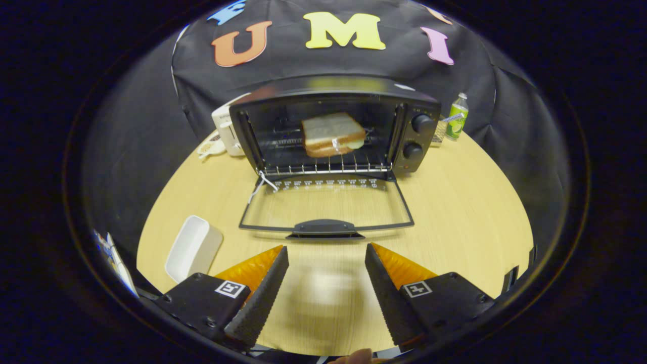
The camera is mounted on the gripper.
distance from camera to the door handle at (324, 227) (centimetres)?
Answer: 21.0
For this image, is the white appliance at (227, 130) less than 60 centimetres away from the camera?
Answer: yes
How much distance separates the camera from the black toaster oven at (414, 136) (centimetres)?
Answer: 22.4
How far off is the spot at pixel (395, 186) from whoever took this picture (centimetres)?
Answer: 29.6
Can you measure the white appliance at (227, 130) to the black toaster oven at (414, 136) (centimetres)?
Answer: 40.3
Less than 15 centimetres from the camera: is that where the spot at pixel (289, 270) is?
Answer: no
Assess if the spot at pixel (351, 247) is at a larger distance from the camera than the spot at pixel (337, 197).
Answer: no
